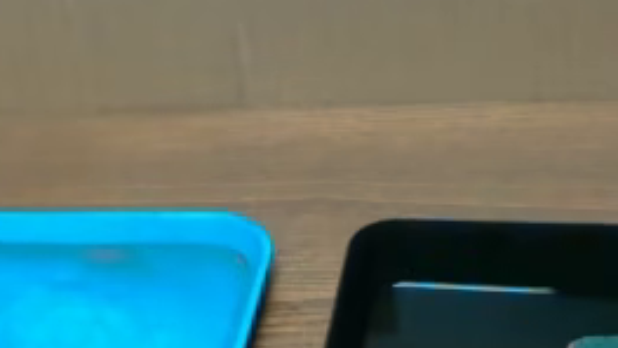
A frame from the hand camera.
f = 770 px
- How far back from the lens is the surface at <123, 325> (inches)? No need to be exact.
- 16 in
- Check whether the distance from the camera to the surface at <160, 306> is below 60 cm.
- Yes
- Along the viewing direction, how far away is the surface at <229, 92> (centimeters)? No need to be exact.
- 65 cm
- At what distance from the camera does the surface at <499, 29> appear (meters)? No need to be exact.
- 0.59 m
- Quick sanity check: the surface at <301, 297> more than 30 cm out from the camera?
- Yes
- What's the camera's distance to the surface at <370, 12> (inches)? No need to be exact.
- 24 in
